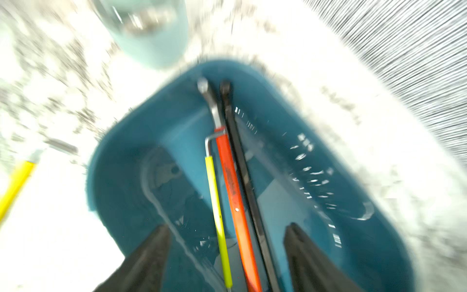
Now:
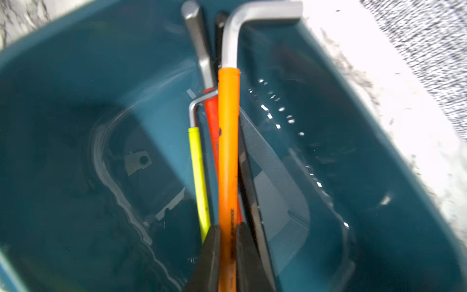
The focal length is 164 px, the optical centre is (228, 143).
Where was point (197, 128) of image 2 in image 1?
[211, 157]
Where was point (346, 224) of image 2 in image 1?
[331, 225]
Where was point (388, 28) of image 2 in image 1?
[366, 59]
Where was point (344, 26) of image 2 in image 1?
[327, 60]
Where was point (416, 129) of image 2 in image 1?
[397, 142]
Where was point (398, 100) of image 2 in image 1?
[379, 118]
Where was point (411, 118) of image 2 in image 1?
[392, 133]
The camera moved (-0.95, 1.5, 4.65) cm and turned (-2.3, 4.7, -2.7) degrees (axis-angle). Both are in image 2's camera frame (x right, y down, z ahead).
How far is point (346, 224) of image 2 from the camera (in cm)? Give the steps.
Same point in image 1: (331, 225)
Lens distortion: small, but non-square pixels can throw off triangulation
Depth by eye ≈ 14.7 cm
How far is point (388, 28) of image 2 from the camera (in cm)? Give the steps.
Same point in image 1: (366, 59)
Lens distortion: small, but non-square pixels can throw off triangulation
Depth by eye ≈ 18.9 cm
